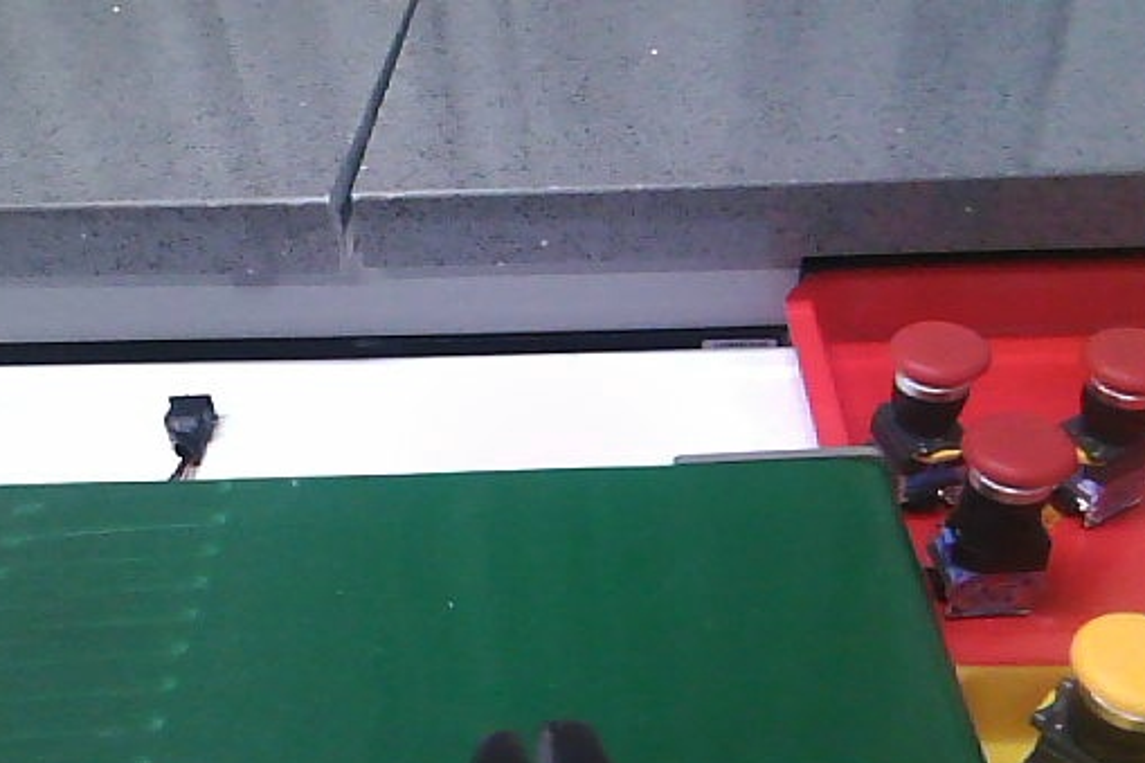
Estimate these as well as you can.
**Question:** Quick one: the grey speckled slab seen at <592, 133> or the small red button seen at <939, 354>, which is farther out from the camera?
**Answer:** I think the grey speckled slab.

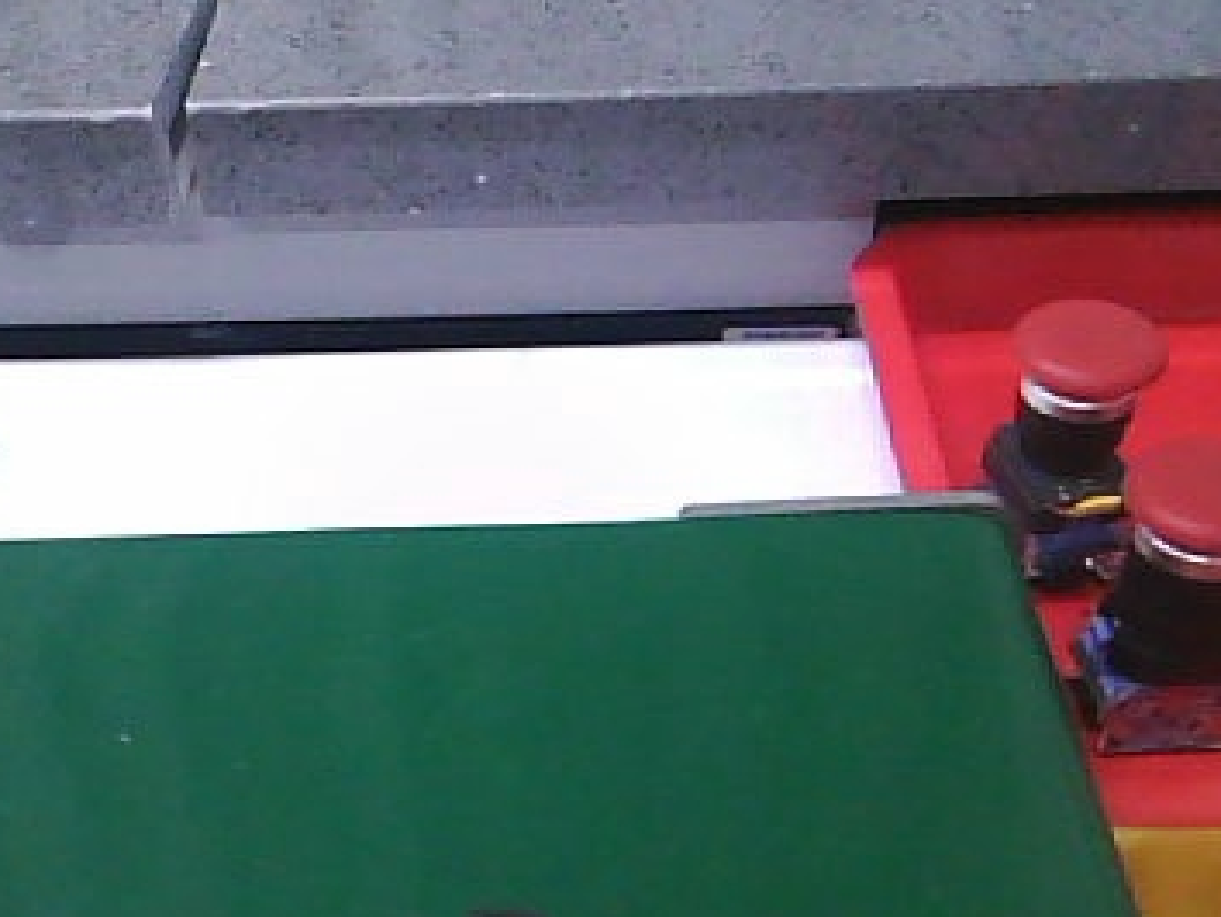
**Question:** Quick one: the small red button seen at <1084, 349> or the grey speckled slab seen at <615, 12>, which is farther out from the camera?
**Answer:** I think the grey speckled slab.

